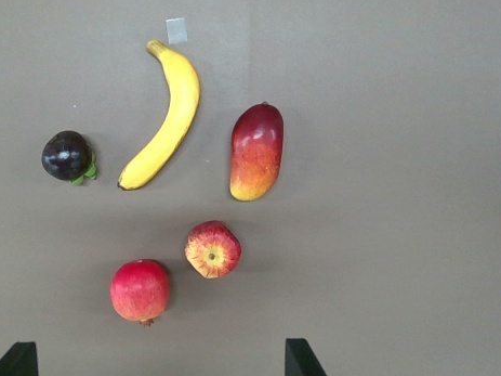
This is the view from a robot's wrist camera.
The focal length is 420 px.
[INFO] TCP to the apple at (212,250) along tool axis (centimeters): 33.8
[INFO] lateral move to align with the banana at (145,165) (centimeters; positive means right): -4.6
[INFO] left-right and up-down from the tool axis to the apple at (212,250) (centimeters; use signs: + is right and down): 3.6, 3.9
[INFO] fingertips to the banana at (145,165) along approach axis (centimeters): 36.5
